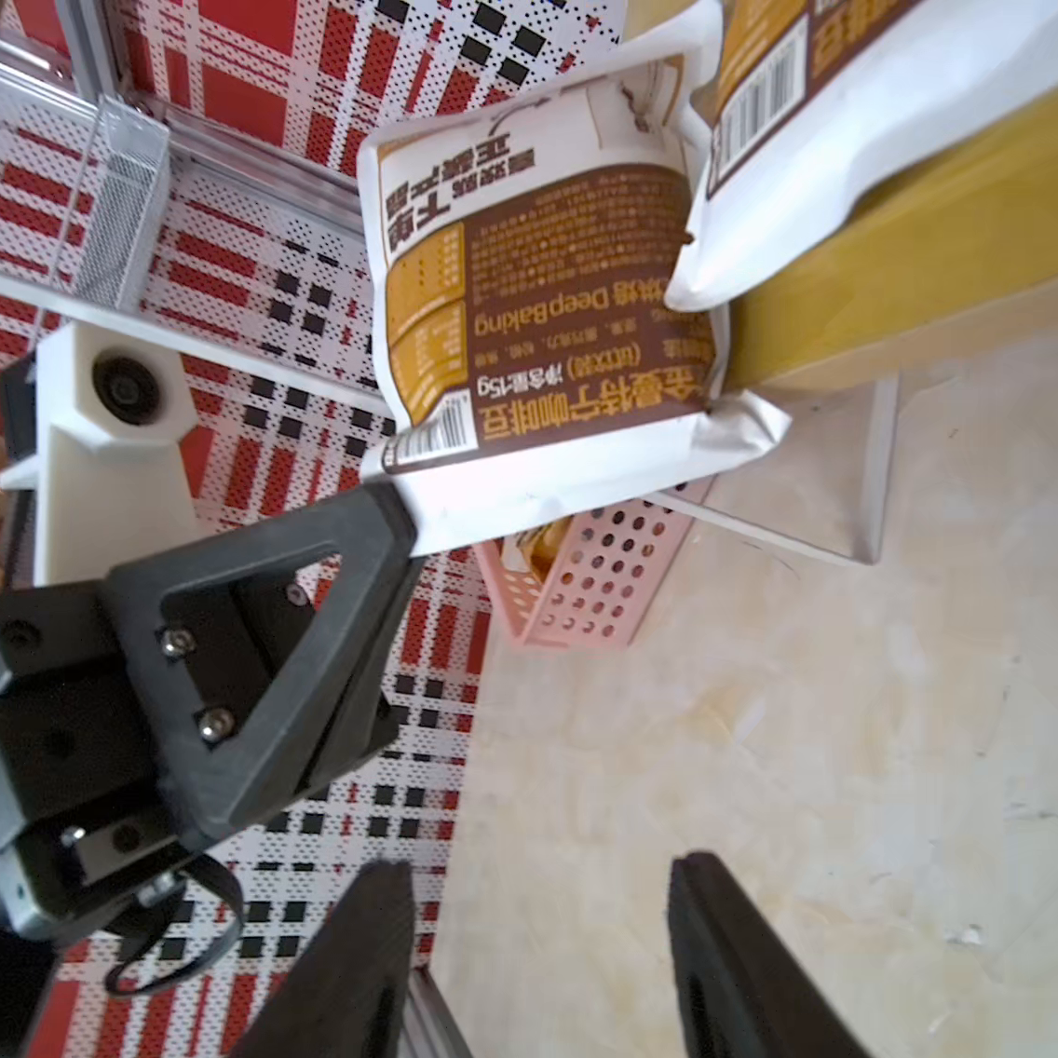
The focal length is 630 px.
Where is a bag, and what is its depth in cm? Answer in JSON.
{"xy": [548, 382], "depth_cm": 12.3}
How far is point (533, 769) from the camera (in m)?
0.517
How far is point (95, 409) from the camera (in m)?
0.172
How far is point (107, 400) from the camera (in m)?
0.178
